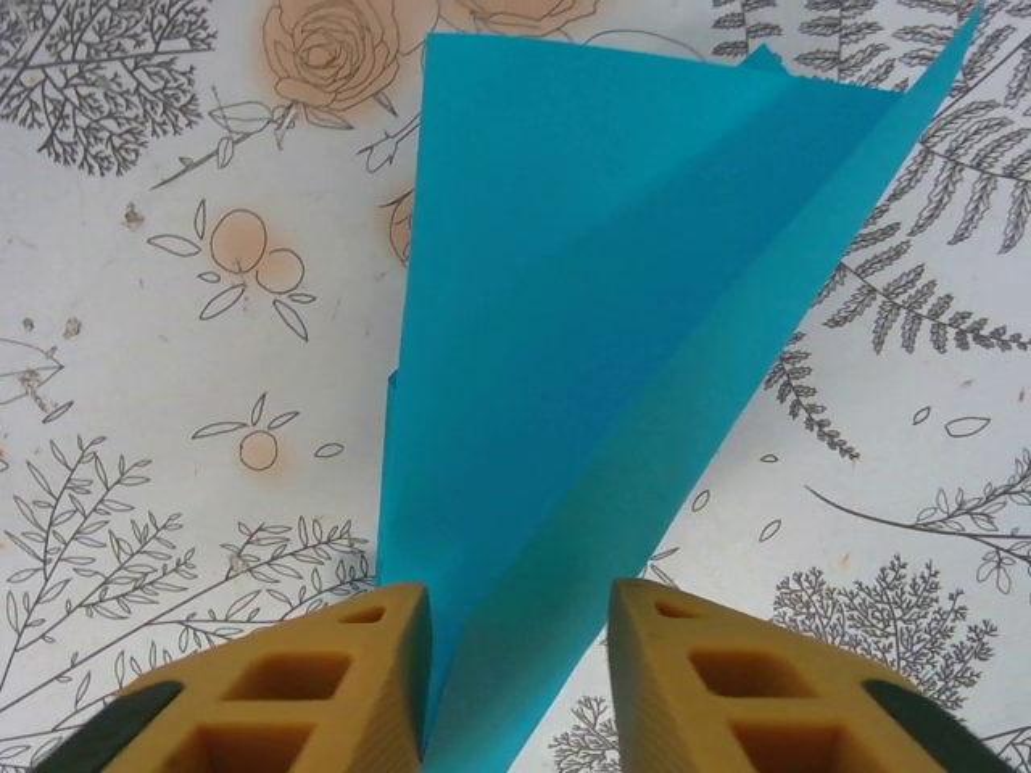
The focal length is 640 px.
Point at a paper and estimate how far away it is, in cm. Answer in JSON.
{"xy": [559, 414], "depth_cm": 11.2}
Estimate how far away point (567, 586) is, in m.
0.117
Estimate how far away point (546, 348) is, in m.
0.111
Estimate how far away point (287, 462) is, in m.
0.130
